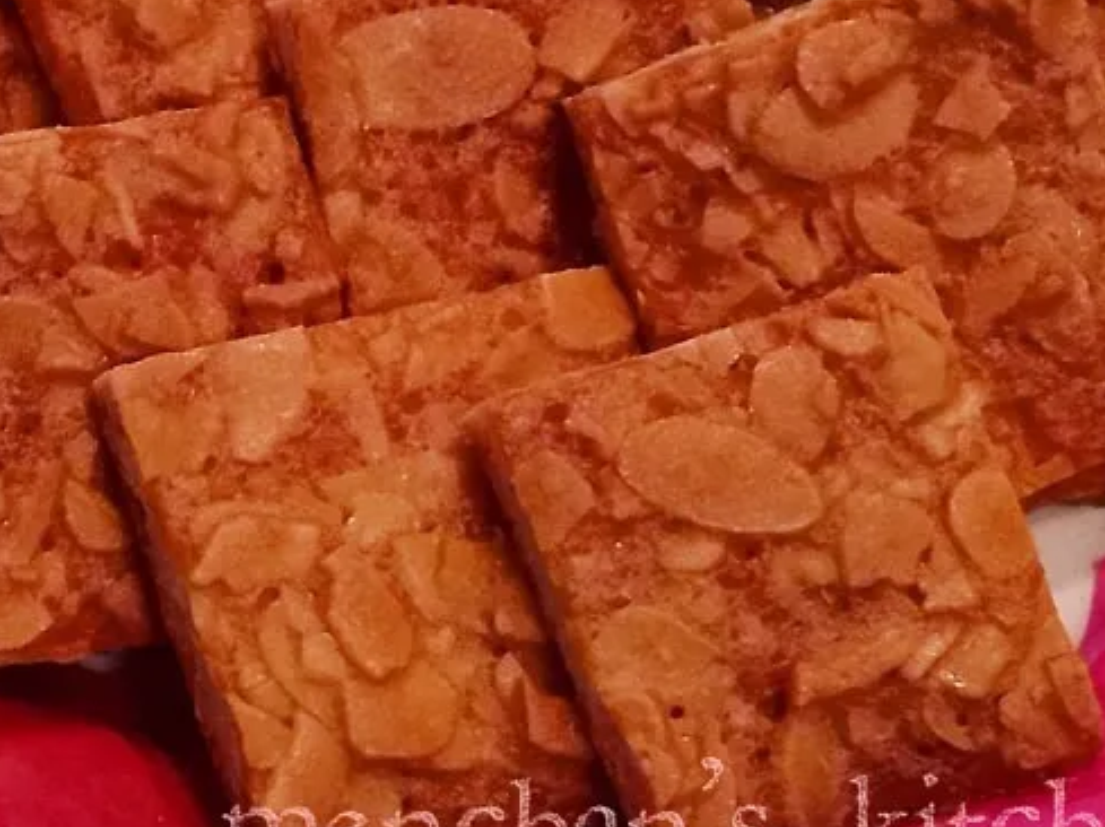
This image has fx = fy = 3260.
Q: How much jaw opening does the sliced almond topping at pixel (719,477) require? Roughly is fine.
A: 1 centimeter
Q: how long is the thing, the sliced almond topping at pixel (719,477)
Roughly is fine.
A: 2 centimeters
